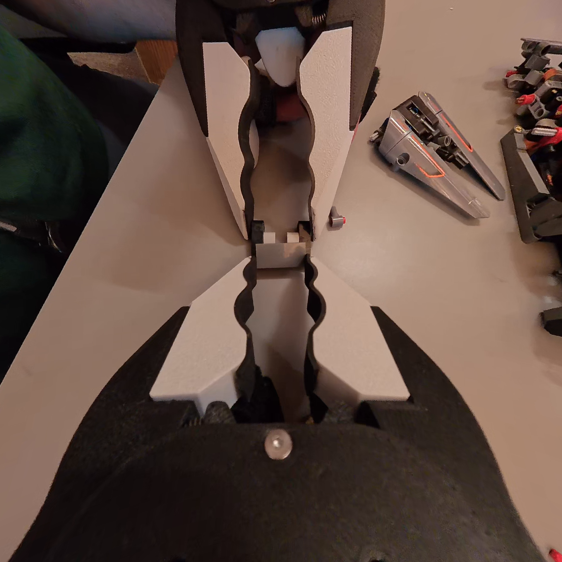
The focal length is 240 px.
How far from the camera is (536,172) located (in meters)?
0.179

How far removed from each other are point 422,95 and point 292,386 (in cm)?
23.9

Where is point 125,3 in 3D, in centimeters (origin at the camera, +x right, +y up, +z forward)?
(-13.4, 23.8, 20.2)

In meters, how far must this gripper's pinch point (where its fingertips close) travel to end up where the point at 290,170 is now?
0.083

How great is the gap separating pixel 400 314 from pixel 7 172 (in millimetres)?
258

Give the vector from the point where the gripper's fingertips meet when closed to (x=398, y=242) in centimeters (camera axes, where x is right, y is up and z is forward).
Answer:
(8.6, 1.3, 2.1)

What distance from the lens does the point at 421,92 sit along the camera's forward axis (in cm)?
18.7

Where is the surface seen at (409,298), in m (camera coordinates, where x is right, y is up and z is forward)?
(0.087, -0.012, 0.160)

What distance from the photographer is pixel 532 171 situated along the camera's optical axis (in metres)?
0.179

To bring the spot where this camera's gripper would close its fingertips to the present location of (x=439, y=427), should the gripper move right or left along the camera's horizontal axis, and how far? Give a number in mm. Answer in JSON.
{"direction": "right", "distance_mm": 37}

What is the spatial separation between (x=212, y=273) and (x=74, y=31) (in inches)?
12.37

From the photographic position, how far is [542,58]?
20.1cm

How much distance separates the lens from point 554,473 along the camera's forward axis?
13.2 cm

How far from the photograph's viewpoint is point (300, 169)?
0.190 m

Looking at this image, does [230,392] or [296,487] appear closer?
[296,487]

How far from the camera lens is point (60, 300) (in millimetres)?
152

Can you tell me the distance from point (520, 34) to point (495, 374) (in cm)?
36.0

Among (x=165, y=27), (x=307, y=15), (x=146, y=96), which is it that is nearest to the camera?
(x=307, y=15)

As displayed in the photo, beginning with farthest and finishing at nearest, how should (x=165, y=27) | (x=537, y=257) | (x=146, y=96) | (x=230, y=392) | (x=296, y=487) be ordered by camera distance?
(x=146, y=96) → (x=165, y=27) → (x=537, y=257) → (x=230, y=392) → (x=296, y=487)

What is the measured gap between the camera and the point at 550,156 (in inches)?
7.27

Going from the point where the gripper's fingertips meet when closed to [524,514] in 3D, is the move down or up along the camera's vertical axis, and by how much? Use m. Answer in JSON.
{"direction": "down", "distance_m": 0.139}

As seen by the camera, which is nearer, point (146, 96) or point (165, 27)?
point (165, 27)

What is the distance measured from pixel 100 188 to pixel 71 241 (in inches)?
2.65

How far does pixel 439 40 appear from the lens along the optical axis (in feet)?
0.804

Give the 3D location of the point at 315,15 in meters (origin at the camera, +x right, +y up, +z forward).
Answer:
(0.017, 0.126, 0.112)

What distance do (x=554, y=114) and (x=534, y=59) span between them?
5.8 cm

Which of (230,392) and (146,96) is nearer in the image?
(230,392)
